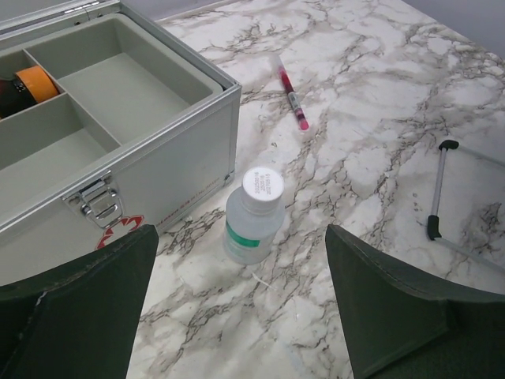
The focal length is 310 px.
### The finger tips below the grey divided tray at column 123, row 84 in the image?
Yes.

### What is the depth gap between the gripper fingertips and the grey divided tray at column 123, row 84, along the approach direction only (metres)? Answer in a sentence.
Looking down the gripper's axis, the fingertips are behind the grey divided tray at column 123, row 84 by 0.167 metres.

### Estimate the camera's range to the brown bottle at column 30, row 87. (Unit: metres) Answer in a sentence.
The depth of the brown bottle at column 30, row 87 is 0.214 metres.

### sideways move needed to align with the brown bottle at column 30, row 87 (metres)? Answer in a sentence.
To be in line with the brown bottle at column 30, row 87, the fingertips should slide 0.150 metres to the left.

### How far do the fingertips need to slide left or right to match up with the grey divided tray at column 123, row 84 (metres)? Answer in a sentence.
Relative to the jaws, the side-to-side position of the grey divided tray at column 123, row 84 is 0.110 metres to the left.

